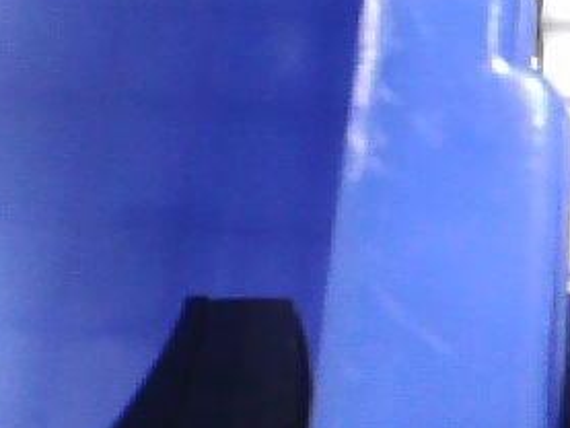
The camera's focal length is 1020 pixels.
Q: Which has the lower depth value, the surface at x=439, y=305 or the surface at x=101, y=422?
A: surface at x=439, y=305
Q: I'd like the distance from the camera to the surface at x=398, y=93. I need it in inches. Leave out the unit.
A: 4.1
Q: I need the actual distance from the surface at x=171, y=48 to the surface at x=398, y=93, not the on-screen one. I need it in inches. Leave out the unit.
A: 7.7
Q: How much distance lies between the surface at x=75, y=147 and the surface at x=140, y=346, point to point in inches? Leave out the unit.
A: 2.3
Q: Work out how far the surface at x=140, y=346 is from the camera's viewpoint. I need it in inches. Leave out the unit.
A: 10.7
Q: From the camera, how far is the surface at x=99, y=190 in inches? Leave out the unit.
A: 11.2
